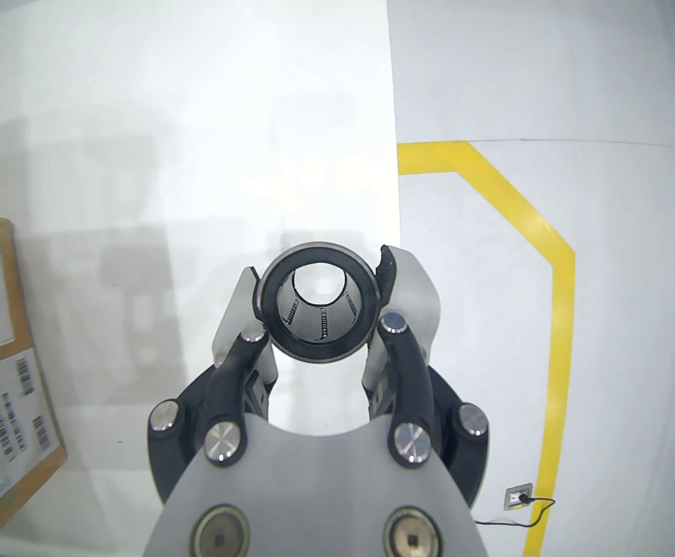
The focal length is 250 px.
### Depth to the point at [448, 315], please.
32.3 in.

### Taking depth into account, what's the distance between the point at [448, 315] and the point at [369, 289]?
About 32.6 in, straight-line.

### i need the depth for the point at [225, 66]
That's 7.3 in.

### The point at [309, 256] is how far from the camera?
Its depth is about 4.0 in.

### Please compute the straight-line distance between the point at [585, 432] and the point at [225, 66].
Around 62.1 in.

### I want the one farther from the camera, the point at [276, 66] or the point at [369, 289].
The point at [276, 66] is further away.

